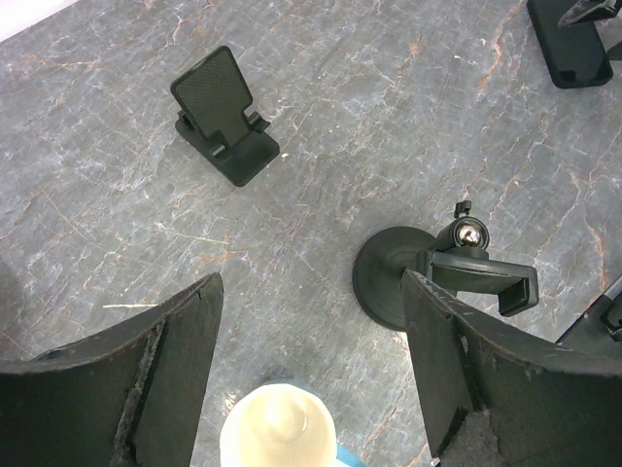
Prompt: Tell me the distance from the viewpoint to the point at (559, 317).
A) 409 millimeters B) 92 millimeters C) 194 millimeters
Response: A

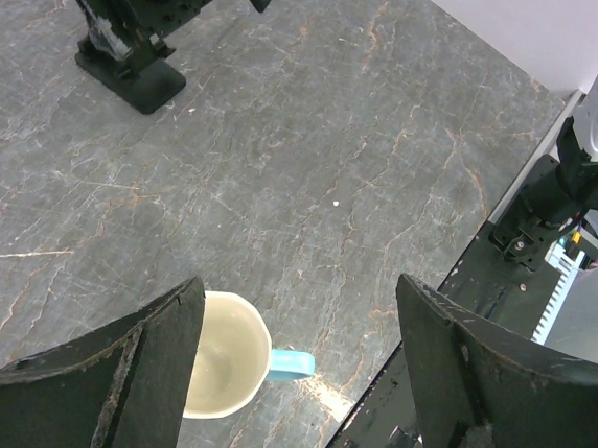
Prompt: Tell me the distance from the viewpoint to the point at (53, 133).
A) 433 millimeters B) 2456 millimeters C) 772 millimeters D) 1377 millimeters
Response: A

